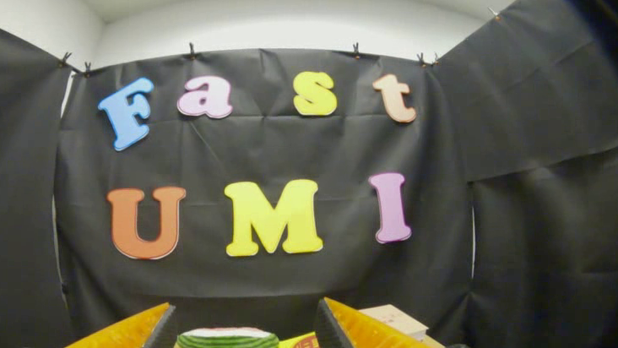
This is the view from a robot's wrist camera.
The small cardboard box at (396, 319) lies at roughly 73 cm from the camera.
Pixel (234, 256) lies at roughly 89 cm from the camera.
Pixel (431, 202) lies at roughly 112 cm from the camera.
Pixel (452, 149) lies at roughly 118 cm from the camera.
